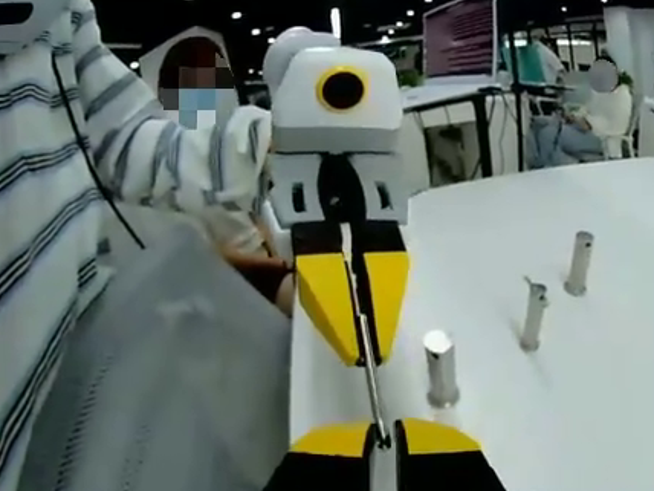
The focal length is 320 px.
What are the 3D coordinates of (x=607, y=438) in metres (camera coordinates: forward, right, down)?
(0.127, 0.187, 0.129)

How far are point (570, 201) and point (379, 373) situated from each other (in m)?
0.43

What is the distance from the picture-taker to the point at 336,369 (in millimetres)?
272

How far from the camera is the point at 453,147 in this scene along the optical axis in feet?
7.64

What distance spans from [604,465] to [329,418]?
210mm

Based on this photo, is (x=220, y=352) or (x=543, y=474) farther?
(x=220, y=352)

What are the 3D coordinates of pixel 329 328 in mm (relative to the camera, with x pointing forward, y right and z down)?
(120, 1, 31)

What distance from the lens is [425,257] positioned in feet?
1.27

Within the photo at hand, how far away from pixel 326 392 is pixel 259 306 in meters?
0.12

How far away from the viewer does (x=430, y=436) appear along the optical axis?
0.277 feet

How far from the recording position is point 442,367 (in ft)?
0.61

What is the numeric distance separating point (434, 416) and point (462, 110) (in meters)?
2.00

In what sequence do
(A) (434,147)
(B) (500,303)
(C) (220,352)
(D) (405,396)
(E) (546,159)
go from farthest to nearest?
1. (A) (434,147)
2. (E) (546,159)
3. (B) (500,303)
4. (C) (220,352)
5. (D) (405,396)

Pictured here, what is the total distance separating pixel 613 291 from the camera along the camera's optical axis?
0.774 ft

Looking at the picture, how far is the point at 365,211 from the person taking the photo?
6.41 inches

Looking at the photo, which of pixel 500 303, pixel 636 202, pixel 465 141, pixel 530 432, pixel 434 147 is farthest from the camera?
pixel 434 147

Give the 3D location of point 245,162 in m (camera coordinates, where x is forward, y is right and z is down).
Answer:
(0.294, -0.078, -0.078)

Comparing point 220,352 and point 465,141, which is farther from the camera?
point 465,141

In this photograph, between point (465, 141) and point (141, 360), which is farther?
point (465, 141)

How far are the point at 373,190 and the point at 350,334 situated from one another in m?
0.09

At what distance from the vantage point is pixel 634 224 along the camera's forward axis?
12.45 inches

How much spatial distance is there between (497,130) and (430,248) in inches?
71.48

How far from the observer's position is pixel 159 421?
0.18 meters
